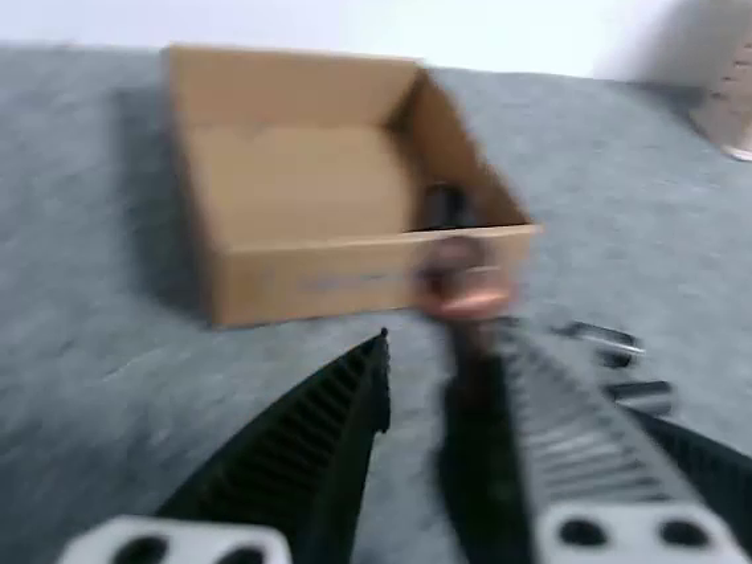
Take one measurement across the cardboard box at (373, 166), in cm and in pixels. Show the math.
Physical size ≈ 15.9 cm
Edges: (185, 188), (479, 155)
Size in pixels = √((479 − 185)² + (188 − 155)²) = 296 px
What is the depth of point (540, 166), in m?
0.428
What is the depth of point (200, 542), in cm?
7.3
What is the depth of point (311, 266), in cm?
25.0
